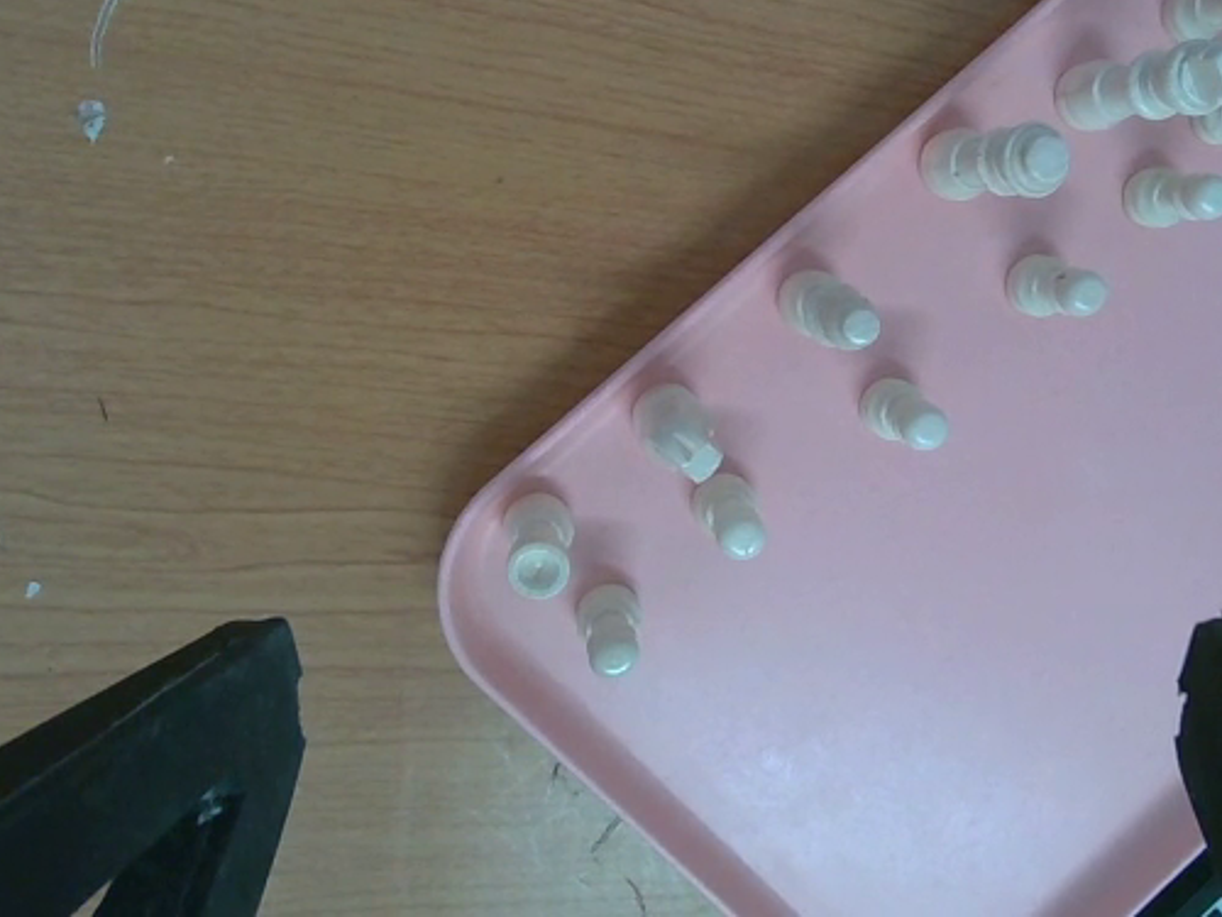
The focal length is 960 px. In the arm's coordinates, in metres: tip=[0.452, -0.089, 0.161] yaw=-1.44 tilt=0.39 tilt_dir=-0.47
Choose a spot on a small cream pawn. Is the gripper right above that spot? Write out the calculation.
Small cream pawn: at (1044, 287)
Spot straight below the gripper: (608, 412)
Error right in the picture ≈ 0.109 m
Error up in the picture ≈ 0.029 m
Picture right, in the arm's axes = (cos(yaw), sin(yaw)) = (cos(-1.44), sin(-1.44)) = (0.130, -0.991)
Picture up, in the arm's axes = (-sin(yaw), cos(yaw)) = (0.991, 0.130)
Move = error right × picture right + error up × picture up = 0.109 × (0.130, -0.991) + 0.029 × (0.991, 0.130) = (0.043, -0.104) m
New position = tip + move = (0.452, -0.089) + (0.043, -0.104) = (0.495, -0.193) m
Length of the move = √(0.043² + (-0.104)²) = 0.113 m
Lined up (within 0.02 m)? 0.113 ≥ 0.02, so no
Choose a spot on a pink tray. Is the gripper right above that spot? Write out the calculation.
Pink tray: at (907, 710)
Spot straight below the gripper: (608, 412)
Error right in the picture ≈ 0.081 m
Error up in the picture ≈ -0.088 m
Picture right, in the arm's axes = (cos(yaw), sin(yaw)) = (cos(-1.44), sin(-1.44)) = (0.130, -0.991)
Picture up, in the arm's axes = (-sin(yaw), cos(yaw)) = (0.991, 0.130)
Move = error right × picture right + error up × picture up = 0.081 × (0.130, -0.991) + (-0.088) × (0.991, 0.130) = (-0.077, -0.092) m
New position = tip + move = (0.452, -0.089) + (-0.077, -0.092) = (0.375, -0.181) m
Length of the move = √((-0.077)² + (-0.092)²) = 0.120 m
Lined up (within 0.02 m)? 0.120 ≥ 0.02, so no
